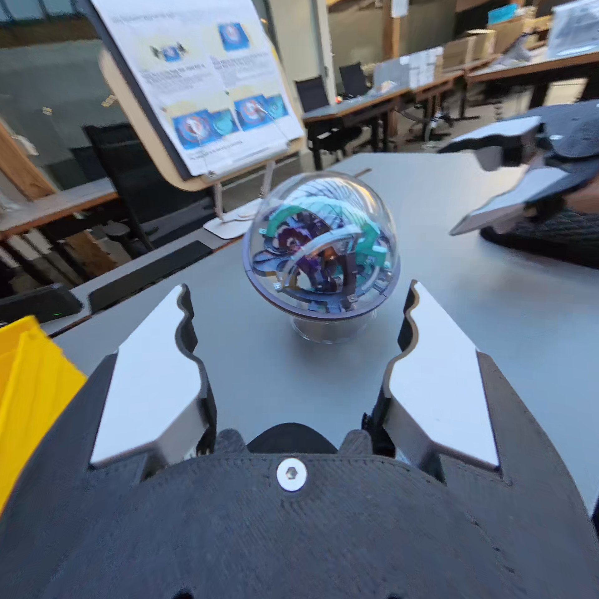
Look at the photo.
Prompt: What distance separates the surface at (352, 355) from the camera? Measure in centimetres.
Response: ~27.6 centimetres

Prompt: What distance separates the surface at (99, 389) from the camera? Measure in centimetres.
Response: ~7.2 centimetres

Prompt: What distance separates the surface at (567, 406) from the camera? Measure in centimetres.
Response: ~19.8 centimetres

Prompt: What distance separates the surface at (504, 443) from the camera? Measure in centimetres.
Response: ~5.9 centimetres

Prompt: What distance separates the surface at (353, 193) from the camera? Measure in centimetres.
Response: ~23.3 centimetres

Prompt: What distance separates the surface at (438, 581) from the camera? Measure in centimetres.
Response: ~3.8 centimetres

